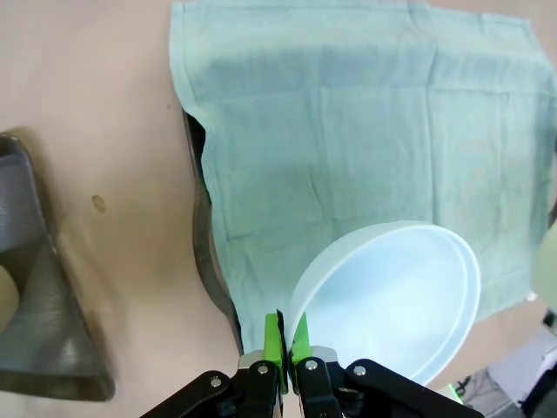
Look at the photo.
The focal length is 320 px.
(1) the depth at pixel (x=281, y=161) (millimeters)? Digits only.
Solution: 220
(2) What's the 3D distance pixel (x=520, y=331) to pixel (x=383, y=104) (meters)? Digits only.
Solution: 0.400
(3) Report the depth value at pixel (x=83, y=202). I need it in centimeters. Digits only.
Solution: 21.0
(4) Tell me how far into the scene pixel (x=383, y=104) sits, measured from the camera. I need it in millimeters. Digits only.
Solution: 224
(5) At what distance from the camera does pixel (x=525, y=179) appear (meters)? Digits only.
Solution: 0.268
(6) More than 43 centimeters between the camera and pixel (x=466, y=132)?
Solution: No
